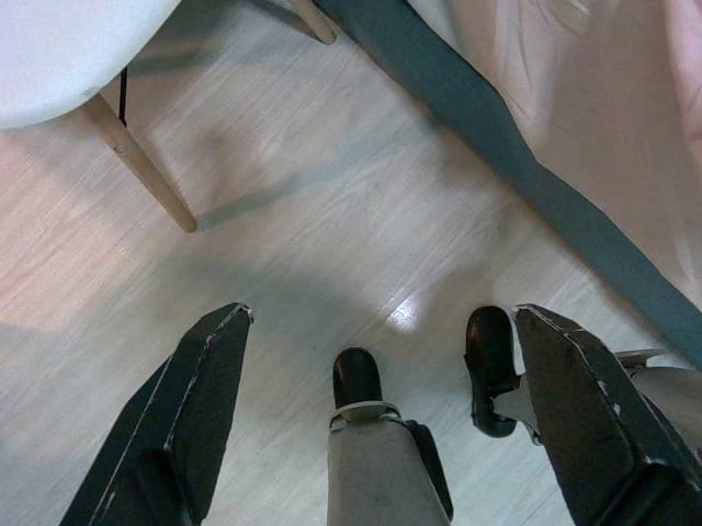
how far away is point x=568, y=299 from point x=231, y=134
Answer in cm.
About 56.3 cm
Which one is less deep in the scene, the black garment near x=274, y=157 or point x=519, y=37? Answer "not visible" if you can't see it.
not visible
